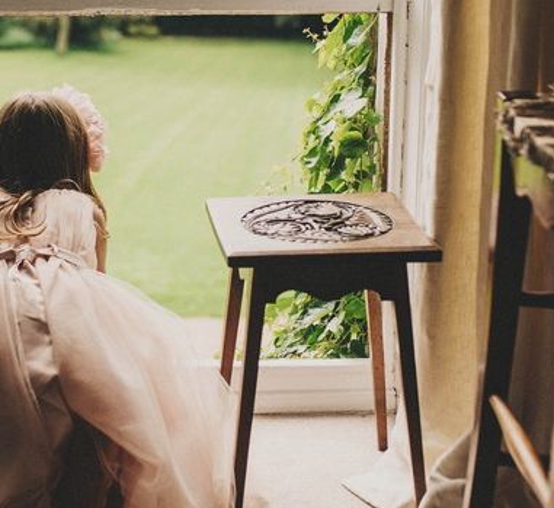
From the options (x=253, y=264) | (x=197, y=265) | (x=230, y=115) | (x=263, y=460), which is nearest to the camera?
(x=253, y=264)

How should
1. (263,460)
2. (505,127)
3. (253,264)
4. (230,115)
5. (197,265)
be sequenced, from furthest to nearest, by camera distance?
(230,115) → (197,265) → (263,460) → (253,264) → (505,127)

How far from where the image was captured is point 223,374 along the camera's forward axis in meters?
2.58

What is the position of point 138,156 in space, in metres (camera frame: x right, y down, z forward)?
(-0.67, -0.48, 5.95)

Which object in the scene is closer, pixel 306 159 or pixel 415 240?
pixel 415 240

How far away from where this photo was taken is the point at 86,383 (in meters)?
2.21

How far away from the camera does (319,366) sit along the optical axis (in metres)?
2.92

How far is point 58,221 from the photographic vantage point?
2418mm

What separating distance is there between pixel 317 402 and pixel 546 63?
1124mm

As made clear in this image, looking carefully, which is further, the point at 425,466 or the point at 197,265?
the point at 197,265

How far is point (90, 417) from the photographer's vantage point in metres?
2.21

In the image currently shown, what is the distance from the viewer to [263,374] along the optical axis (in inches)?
114

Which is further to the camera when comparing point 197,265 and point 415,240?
point 197,265

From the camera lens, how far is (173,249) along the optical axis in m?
5.28

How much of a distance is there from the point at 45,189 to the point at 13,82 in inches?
162

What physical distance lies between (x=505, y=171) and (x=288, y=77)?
565cm

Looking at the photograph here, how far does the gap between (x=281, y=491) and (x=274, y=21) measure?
4.97 metres

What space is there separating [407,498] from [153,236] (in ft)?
9.97

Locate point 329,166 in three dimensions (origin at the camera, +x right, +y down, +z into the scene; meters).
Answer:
(0.13, -0.21, 2.95)

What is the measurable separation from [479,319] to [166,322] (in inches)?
24.0

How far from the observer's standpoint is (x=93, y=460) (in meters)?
2.28

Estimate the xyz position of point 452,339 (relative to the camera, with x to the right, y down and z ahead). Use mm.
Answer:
(330, 160, 2349)

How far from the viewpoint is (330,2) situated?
270 cm
